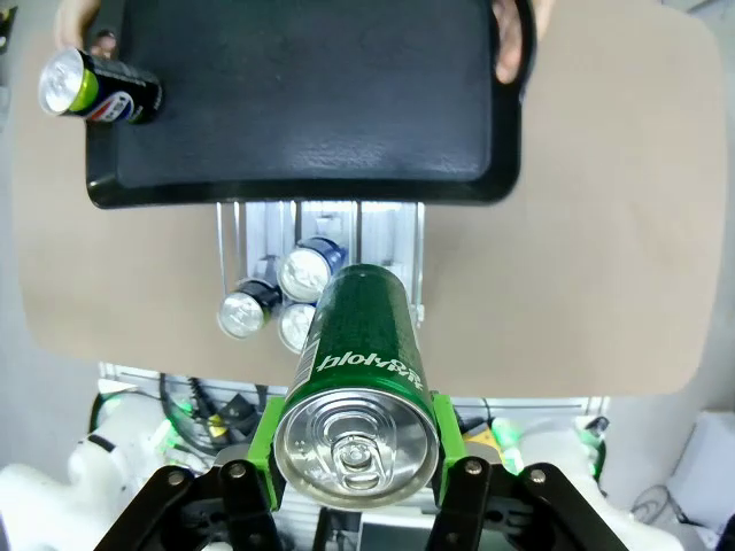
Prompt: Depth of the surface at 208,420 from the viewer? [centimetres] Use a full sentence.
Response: In camera coordinates, the surface at 208,420 has a depth of 74.4 centimetres.

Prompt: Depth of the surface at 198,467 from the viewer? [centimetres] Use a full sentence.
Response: In camera coordinates, the surface at 198,467 has a depth of 75.6 centimetres.

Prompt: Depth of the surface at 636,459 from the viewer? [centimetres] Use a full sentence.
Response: In camera coordinates, the surface at 636,459 has a depth of 155.1 centimetres.

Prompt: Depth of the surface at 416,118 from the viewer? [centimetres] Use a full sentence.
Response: In camera coordinates, the surface at 416,118 has a depth of 31.8 centimetres.

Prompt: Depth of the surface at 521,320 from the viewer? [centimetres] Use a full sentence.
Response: In camera coordinates, the surface at 521,320 has a depth of 52.5 centimetres.

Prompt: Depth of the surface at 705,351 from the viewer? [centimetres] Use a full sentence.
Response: In camera coordinates, the surface at 705,351 has a depth of 140.4 centimetres.

